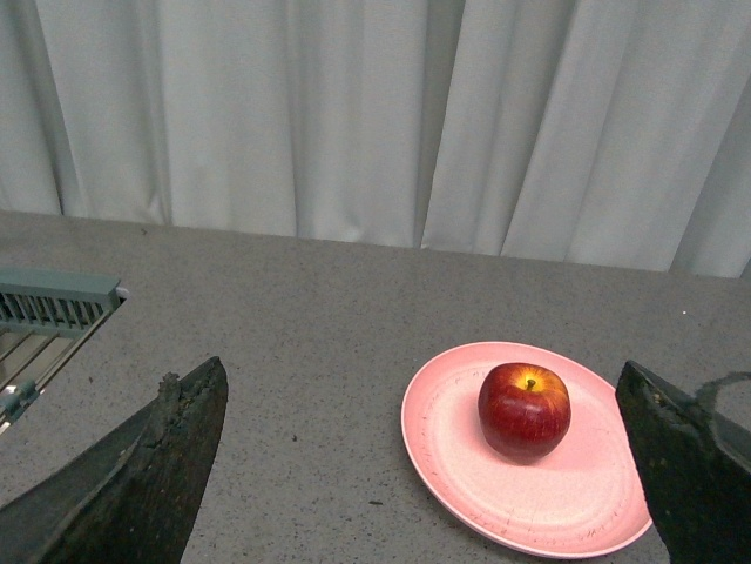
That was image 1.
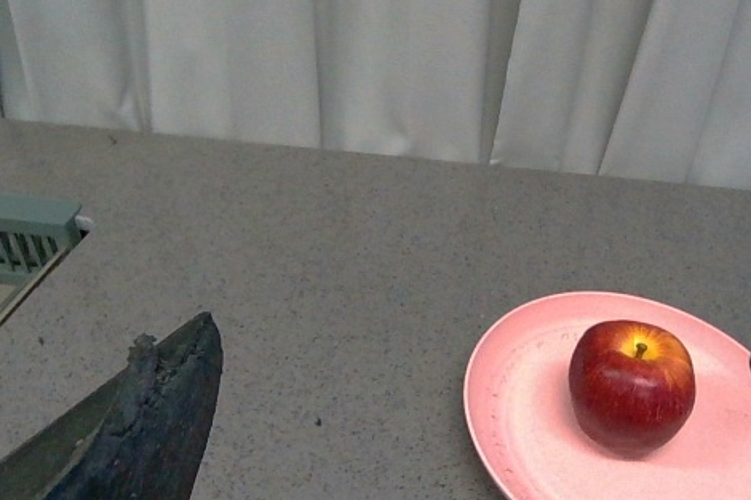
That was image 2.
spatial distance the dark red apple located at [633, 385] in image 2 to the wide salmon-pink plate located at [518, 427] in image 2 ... 8.7 cm
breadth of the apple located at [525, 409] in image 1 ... 7.4 cm
